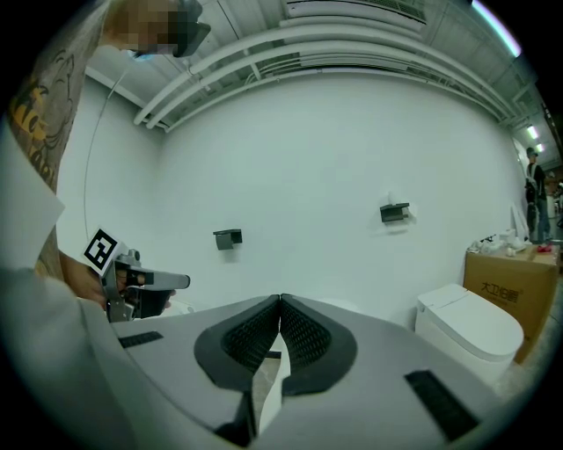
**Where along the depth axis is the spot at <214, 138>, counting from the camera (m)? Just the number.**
1.057

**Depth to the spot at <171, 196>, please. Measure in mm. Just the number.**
1151

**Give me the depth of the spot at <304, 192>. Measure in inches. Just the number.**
33.6

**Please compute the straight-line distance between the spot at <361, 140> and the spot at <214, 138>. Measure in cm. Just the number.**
128.1

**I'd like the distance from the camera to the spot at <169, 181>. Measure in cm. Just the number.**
118.0

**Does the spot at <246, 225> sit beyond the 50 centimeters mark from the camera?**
Yes

